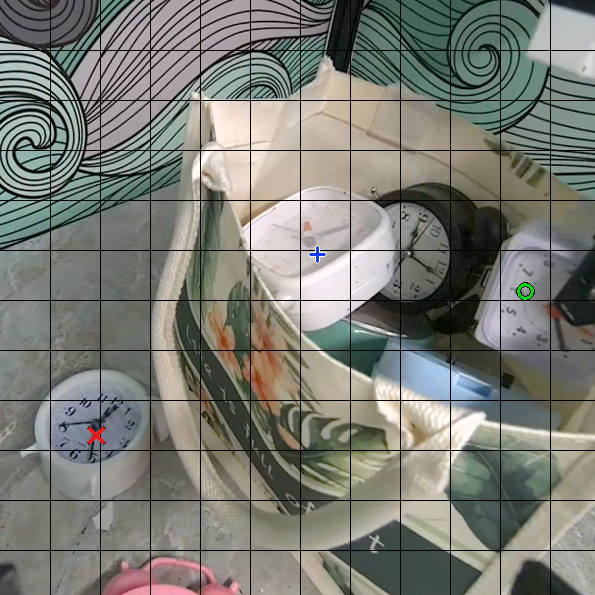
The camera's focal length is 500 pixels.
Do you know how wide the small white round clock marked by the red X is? 0.092 m
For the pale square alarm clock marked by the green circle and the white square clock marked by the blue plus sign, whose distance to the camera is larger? the white square clock
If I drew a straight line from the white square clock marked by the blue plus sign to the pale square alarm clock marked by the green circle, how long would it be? 0.121 m
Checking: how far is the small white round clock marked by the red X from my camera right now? 0.387 m
